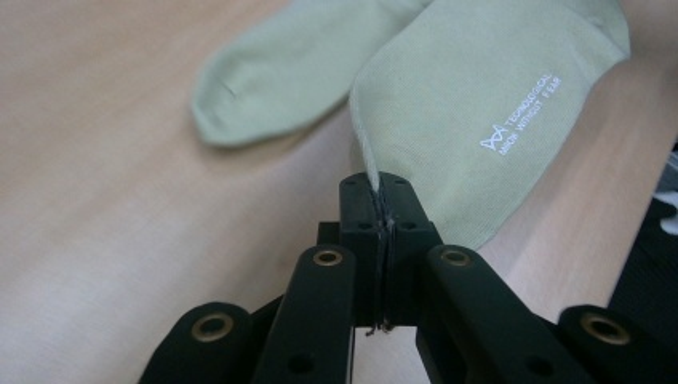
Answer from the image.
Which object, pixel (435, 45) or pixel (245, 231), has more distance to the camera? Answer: pixel (245, 231)
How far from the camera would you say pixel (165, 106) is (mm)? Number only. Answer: 177
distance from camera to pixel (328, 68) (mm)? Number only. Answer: 199
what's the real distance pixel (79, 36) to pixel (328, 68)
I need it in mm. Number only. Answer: 138
